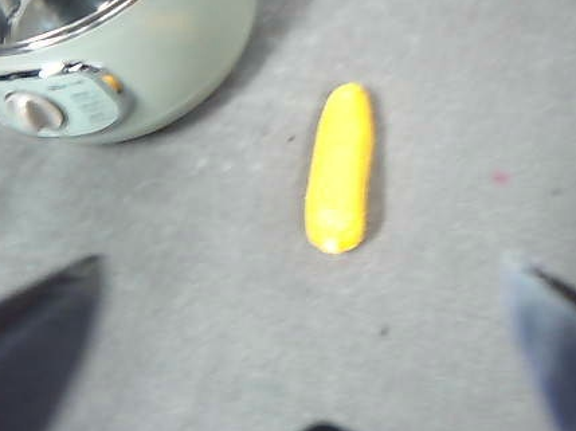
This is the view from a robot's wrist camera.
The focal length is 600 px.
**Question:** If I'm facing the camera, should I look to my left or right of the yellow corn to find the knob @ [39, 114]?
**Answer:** right

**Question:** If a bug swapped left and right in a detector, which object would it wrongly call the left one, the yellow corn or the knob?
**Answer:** the yellow corn

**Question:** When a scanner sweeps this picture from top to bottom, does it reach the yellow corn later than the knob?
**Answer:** yes

